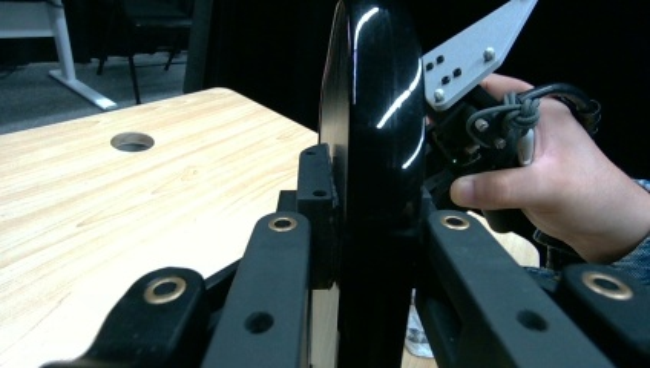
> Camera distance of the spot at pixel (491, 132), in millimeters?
The spot at pixel (491, 132) sits about 178 millimeters away.
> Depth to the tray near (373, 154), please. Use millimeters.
73 millimeters, roughly.
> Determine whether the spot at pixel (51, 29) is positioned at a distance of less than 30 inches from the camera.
No.
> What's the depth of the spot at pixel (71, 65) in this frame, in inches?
Maybe 68.2 inches.
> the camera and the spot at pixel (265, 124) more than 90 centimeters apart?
No.
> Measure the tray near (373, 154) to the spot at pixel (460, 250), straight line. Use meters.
0.027 meters
